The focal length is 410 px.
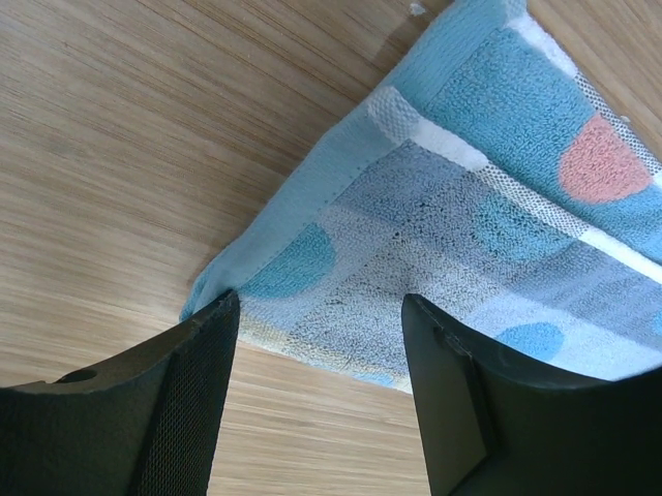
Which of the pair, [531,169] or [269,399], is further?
[269,399]

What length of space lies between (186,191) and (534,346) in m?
0.17

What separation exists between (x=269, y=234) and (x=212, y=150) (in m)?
0.03

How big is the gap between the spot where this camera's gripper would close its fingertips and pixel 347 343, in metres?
0.03

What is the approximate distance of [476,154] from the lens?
123 millimetres

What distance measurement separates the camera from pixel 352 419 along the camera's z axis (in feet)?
0.74

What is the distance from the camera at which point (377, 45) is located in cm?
10.4

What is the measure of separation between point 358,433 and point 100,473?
0.653 ft

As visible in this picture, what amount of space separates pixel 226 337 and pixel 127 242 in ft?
0.14

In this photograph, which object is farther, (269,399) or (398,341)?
(269,399)

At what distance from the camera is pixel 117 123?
106 millimetres

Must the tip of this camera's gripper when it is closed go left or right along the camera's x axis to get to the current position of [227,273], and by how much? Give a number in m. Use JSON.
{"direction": "left", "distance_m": 0.032}

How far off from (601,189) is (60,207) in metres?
0.17

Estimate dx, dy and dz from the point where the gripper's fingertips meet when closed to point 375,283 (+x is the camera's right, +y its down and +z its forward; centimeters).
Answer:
(2.0, -0.6, 0.3)

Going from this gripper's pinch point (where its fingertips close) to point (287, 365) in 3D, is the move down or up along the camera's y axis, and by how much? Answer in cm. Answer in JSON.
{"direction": "down", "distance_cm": 3.4}

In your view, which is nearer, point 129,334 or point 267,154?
point 267,154

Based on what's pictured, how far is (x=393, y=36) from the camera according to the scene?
4.07 inches

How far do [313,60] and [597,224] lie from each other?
4.72 inches

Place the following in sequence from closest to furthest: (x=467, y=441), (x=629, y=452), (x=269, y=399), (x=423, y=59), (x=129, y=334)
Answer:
(x=629, y=452)
(x=467, y=441)
(x=423, y=59)
(x=129, y=334)
(x=269, y=399)

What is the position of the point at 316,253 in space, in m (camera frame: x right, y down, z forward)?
(-0.005, 0.001, 0.139)

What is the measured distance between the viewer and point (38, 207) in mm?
116

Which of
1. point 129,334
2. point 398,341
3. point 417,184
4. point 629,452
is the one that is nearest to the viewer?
point 629,452

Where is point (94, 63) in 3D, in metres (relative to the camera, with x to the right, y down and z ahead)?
(-0.057, -0.045, 0.096)

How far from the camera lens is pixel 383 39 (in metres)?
0.10

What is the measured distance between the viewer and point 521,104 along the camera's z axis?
11.6 centimetres

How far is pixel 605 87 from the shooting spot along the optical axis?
122 millimetres

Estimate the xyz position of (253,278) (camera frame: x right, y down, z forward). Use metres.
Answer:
(-0.027, 0.010, 0.142)
